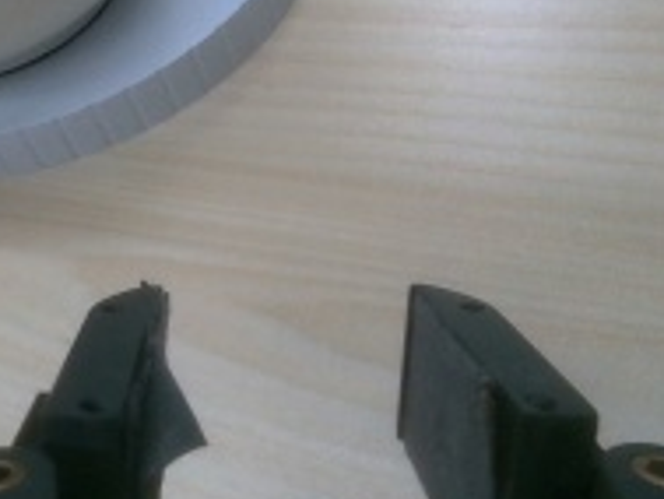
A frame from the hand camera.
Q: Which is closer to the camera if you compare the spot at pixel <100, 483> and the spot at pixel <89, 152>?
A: spot at pixel <100, 483>
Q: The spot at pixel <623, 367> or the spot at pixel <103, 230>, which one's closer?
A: spot at pixel <623, 367>
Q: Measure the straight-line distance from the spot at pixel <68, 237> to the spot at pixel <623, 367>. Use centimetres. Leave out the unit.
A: 13.1
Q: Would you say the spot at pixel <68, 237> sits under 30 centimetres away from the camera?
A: yes
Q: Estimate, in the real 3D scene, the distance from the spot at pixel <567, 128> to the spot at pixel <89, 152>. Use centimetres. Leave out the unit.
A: 12.2
